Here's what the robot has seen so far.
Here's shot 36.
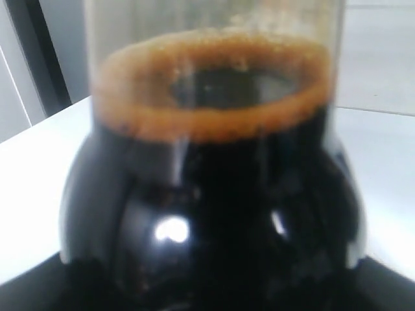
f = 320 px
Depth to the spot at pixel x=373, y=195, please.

roughly 352 mm

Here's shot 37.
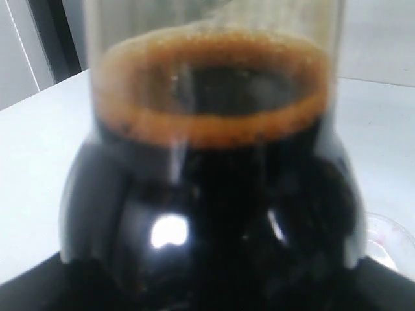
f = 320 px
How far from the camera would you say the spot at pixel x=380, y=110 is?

roughly 434 mm

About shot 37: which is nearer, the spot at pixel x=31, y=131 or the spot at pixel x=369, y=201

the spot at pixel x=369, y=201

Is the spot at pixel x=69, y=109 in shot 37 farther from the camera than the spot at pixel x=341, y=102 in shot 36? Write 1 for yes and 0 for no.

0

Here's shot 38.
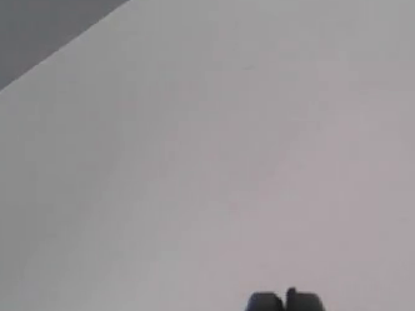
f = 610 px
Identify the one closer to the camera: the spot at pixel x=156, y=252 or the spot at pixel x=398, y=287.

the spot at pixel x=398, y=287

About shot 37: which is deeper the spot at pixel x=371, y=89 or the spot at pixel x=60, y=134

the spot at pixel x=371, y=89

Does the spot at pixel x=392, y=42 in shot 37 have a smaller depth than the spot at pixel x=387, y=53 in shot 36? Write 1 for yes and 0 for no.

1

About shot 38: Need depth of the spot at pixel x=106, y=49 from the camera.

roughly 513 mm

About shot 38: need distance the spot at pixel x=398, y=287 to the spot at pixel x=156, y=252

roughly 158 mm

